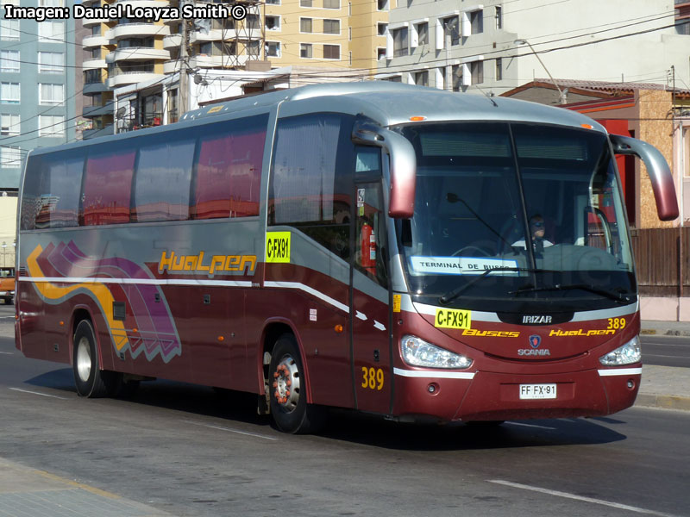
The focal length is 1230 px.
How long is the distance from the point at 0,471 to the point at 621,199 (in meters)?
6.10

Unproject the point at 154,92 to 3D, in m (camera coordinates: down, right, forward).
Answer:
(-9.33, -10.68, 69.25)

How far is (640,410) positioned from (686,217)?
32.4m

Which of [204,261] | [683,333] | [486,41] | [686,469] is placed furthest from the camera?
[486,41]

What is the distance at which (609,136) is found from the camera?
1199 cm

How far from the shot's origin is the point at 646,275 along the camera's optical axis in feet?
136

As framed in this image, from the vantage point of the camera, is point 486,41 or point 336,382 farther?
point 486,41

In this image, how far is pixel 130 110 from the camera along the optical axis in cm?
7031

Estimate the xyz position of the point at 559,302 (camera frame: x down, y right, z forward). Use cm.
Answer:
(38, 188, 1079)

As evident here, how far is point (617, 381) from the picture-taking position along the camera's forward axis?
1107 cm

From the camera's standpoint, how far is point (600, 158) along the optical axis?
11.6 m

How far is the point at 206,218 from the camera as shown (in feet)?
46.3

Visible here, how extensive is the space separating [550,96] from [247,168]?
142 ft

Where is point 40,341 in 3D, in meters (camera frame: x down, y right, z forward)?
(1.26, -4.60, 18.66)

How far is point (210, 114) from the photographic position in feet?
47.6

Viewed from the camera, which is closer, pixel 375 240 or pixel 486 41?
pixel 375 240

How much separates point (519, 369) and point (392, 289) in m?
1.30

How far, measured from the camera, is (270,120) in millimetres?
13016

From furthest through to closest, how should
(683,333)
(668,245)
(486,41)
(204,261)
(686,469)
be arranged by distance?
1. (486,41)
2. (668,245)
3. (683,333)
4. (204,261)
5. (686,469)

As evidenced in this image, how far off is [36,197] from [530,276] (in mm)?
10380

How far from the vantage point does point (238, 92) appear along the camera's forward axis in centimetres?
6912

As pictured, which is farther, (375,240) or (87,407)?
(87,407)

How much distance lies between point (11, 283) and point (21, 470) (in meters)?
49.7
